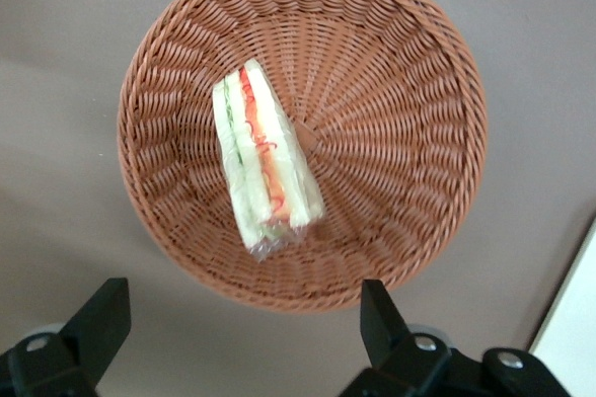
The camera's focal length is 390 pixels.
how far till the fingertips are even with the tray located at [580, 335]
[centimetres] Digits only. Answer: 20.3
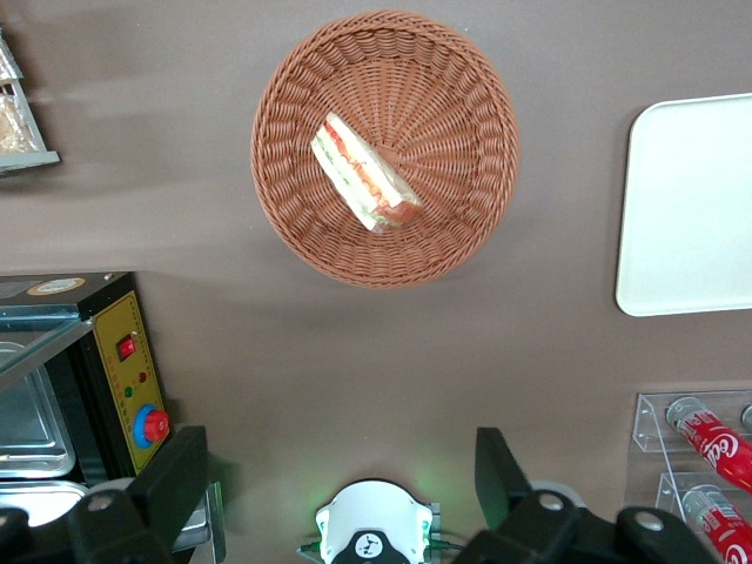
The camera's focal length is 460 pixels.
how far till the fingertips are even with the basket located at [464, 229]
[centimetres] Digits only. Answer: 39.4
